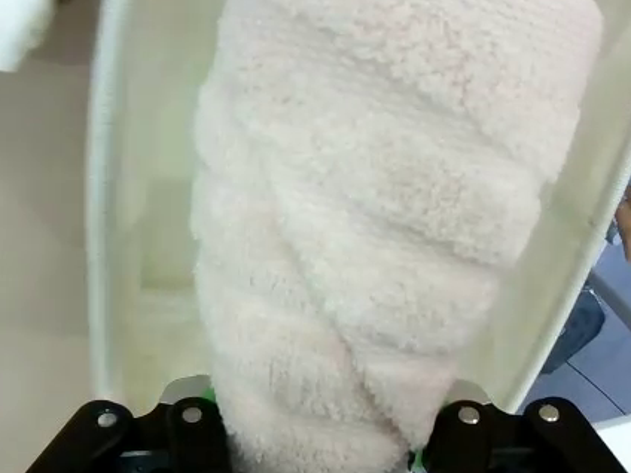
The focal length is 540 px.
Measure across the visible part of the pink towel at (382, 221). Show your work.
Actual size ≈ 6.0 cm
Edge pixels: (197, 169), (516, 260)
Size in the image = √((516 − 197)² + (260 − 169)²) = 332 px
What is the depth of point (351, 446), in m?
0.10
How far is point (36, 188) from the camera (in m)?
0.27
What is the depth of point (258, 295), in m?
0.09
